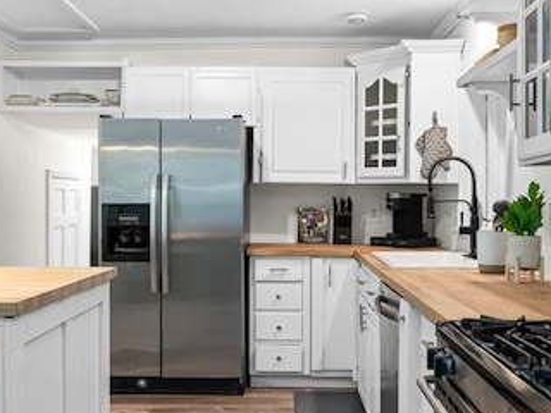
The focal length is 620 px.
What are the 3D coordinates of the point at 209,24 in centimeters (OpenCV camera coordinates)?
(-47, -128, 441)

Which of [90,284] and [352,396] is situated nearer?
[90,284]

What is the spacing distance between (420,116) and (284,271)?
4.58 ft

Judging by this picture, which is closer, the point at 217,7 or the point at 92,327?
the point at 92,327

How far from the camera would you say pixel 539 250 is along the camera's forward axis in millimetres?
2440

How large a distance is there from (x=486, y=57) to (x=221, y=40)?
259cm

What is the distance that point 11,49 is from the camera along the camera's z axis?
4764mm

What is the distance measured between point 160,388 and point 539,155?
295cm

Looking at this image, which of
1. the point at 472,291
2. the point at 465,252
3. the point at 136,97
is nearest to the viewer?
the point at 472,291

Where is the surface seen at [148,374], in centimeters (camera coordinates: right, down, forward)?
(-82, 109, 404)

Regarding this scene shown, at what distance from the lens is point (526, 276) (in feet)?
8.15

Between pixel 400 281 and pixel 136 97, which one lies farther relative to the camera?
pixel 136 97

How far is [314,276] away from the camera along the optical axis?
165 inches

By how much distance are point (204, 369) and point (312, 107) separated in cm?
198

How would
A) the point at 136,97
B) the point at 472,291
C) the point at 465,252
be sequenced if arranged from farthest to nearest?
the point at 136,97 → the point at 465,252 → the point at 472,291

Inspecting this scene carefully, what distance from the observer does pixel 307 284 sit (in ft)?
13.7

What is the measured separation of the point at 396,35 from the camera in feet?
15.2

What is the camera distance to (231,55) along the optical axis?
4816 mm

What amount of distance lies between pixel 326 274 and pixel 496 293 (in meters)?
2.10

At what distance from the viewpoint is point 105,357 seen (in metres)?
2.65

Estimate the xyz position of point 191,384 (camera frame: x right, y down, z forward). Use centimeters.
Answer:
(-55, 117, 406)

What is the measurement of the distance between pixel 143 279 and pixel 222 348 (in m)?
0.68

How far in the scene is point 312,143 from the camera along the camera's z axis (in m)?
4.50
